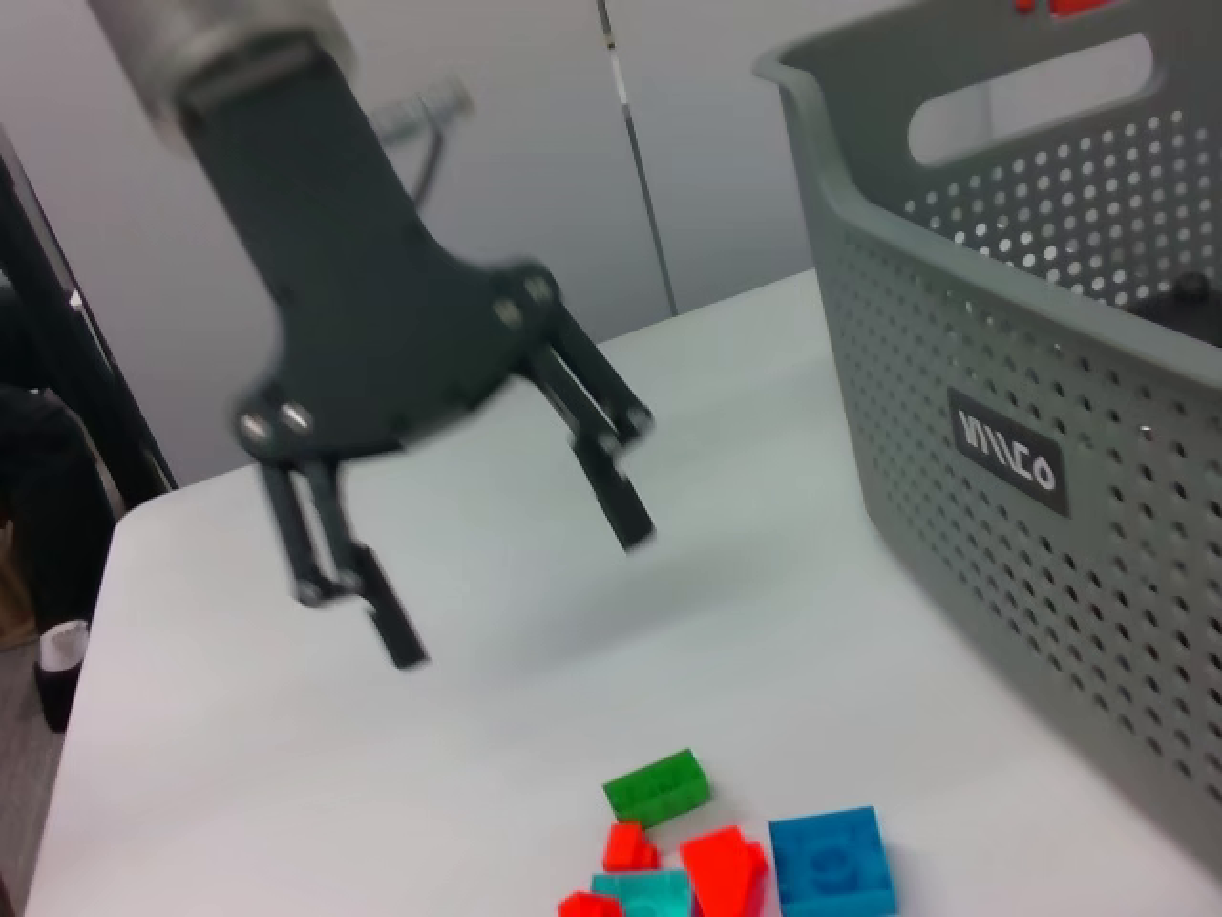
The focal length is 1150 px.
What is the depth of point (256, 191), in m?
0.327
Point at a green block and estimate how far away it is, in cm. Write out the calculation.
Position in the image: (653, 784)
Endpoints: (614, 811), (705, 771)
Span in the image = sqrt((705 - 614)**2 + (811 - 771)**2) = 99 px
Physical span ~ 3.1 cm
Depth = focal length * physical span / span in the image = 1150 * 3.1 / 99 = 36.0 cm
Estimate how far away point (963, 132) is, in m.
0.799
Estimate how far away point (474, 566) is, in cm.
52.9
